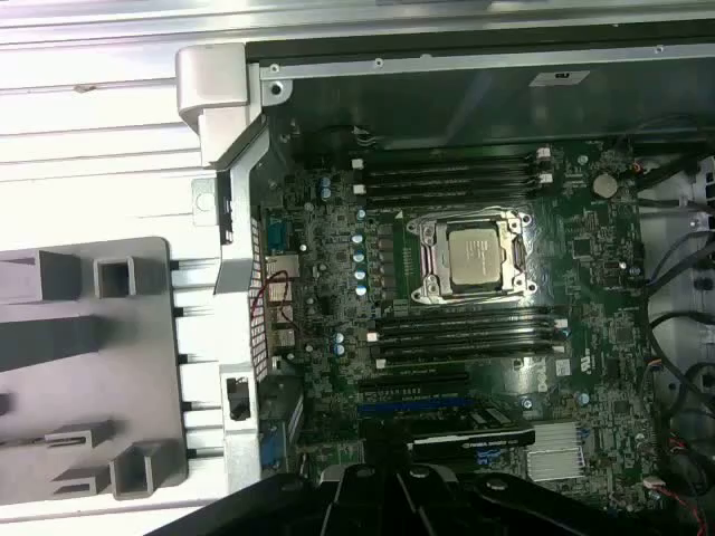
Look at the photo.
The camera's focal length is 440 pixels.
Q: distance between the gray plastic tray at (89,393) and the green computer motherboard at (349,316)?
223 mm.
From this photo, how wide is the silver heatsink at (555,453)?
45 mm.
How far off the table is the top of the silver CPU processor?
19 mm.
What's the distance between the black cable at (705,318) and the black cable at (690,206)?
95 mm.
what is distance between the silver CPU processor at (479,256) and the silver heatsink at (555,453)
167 mm.
